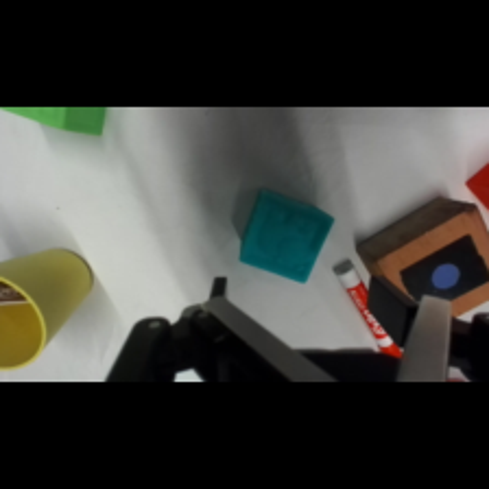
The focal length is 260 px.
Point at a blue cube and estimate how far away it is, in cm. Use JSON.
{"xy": [284, 234], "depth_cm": 19.8}
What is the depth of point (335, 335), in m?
0.281
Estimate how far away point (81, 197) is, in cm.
24.1
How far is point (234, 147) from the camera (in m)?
0.227
